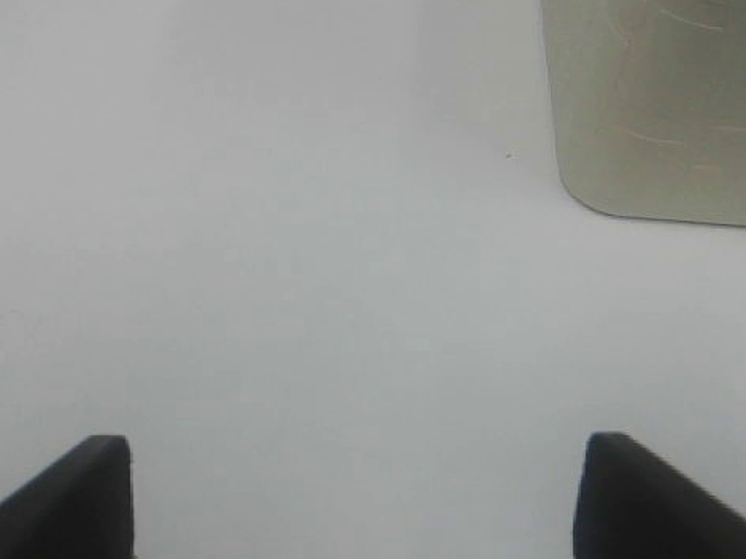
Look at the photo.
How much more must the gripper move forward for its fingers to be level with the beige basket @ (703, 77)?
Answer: 232 mm
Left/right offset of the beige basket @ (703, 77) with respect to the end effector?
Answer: Right: 148 mm
